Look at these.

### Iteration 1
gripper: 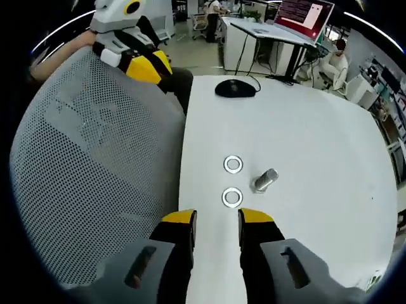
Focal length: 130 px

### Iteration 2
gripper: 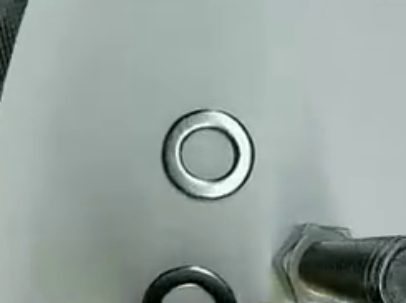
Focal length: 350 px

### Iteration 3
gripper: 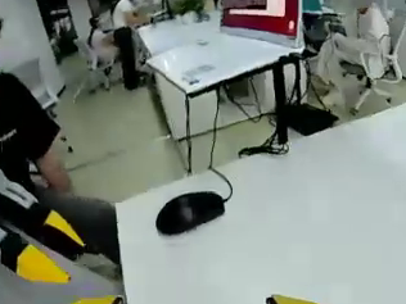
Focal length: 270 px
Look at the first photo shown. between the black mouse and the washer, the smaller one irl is the washer.
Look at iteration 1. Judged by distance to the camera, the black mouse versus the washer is farther.
